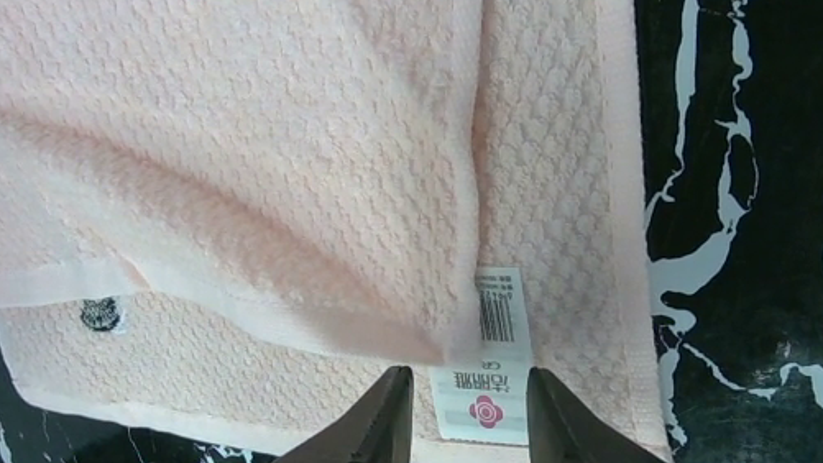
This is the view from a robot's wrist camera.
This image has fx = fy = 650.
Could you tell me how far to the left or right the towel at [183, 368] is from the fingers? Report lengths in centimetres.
Roughly 9.7 cm to the left.

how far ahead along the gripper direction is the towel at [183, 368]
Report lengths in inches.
The towel at [183, 368]: 1.6 in.

